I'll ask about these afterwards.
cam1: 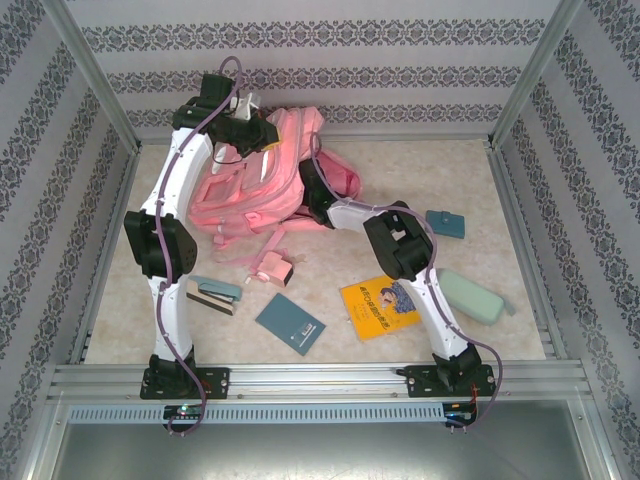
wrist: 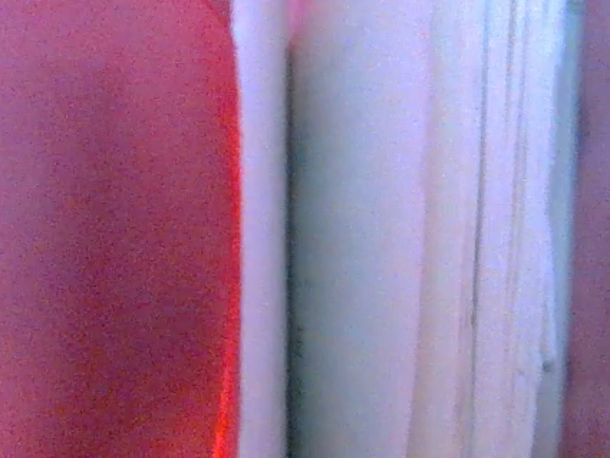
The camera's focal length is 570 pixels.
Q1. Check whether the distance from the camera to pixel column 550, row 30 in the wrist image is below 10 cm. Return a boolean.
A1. True

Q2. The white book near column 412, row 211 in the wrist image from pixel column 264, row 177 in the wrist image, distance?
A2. ~1.9 cm

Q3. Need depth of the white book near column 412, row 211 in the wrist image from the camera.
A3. Somewhere near 6.6 cm.

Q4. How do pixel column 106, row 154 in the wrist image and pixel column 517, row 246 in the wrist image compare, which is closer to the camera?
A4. pixel column 517, row 246 in the wrist image

